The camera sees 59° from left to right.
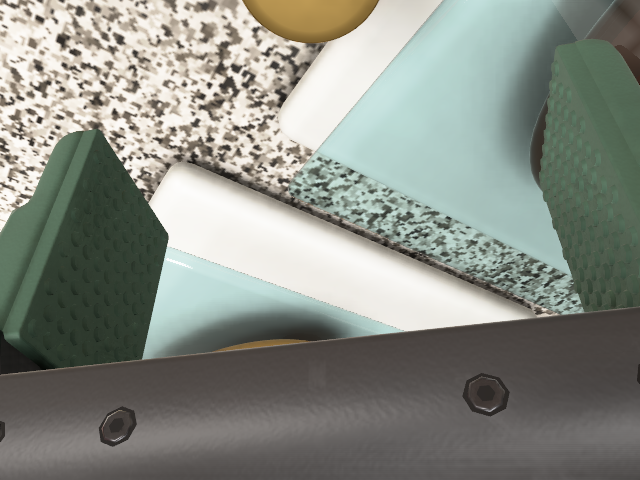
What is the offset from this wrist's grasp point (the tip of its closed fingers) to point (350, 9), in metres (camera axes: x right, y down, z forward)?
(0.009, -0.069, 0.087)

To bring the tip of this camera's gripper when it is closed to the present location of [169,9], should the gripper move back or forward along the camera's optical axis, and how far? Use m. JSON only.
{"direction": "forward", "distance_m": 0.192}

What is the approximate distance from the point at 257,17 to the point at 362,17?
0.041 m

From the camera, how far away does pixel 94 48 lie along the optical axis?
34.1cm

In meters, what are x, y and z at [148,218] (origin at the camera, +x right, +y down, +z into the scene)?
(-0.042, -0.005, 0.140)

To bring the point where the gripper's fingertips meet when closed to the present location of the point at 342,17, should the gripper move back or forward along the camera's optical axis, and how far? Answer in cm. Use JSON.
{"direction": "forward", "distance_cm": 9.0}

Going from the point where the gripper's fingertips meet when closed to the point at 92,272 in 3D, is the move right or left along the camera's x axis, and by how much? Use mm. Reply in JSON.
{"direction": "left", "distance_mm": 47}

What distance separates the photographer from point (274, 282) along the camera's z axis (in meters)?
0.476

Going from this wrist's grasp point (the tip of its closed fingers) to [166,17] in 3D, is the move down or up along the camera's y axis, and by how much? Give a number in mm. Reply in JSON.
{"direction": "up", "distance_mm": 109}

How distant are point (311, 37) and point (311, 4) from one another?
0.045 ft

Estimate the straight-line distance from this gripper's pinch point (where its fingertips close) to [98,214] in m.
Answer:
0.052

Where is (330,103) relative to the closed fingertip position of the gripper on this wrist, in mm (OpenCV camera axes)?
(4, -62, 206)

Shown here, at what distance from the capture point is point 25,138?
1.294 ft

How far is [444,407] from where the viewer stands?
0.061 m

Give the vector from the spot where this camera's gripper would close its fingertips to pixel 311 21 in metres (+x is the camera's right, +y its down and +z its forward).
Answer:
(-0.006, -0.066, 0.091)

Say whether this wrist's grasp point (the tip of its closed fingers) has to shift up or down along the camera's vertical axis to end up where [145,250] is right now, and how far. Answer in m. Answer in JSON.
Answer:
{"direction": "down", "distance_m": 0.022}

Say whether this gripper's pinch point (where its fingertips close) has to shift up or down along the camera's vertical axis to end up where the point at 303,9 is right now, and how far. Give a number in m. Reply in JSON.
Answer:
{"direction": "up", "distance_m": 0.069}

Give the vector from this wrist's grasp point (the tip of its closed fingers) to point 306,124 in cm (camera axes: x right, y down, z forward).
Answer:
(-1.1, -5.2, 21.8)

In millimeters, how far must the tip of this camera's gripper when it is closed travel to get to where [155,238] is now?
49
